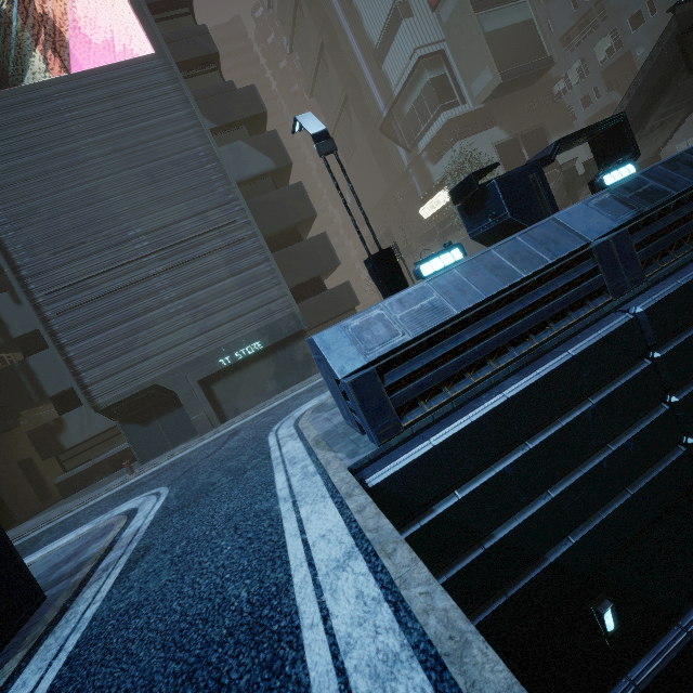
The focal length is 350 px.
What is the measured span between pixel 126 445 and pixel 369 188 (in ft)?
126

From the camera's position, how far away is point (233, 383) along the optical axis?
15344 mm

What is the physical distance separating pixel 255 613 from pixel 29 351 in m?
19.1

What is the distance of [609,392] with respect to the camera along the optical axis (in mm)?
6164

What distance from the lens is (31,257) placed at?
13.3 m

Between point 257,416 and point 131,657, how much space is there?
985cm

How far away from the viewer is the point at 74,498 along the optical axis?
14.8 metres

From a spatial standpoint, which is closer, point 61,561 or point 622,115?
point 61,561

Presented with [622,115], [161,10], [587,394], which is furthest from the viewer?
[161,10]

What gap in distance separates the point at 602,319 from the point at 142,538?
970 cm

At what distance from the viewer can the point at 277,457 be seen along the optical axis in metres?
7.38

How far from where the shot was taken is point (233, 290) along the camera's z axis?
15180 mm

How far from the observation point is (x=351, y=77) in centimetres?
3603

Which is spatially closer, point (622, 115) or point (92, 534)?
point (92, 534)

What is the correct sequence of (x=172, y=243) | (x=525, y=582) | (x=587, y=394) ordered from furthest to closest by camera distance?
1. (x=172, y=243)
2. (x=587, y=394)
3. (x=525, y=582)

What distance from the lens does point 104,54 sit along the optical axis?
101ft

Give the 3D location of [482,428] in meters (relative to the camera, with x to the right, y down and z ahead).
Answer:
(2.15, 1.29, 5.48)

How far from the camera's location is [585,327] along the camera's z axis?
6.59 m

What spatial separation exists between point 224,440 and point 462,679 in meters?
11.0

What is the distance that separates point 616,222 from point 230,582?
9114mm

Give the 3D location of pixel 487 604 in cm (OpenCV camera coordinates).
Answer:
(225, 411, 552)

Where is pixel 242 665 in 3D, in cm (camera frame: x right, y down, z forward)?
(-84, 257, 279)

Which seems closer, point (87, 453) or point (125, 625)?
point (125, 625)
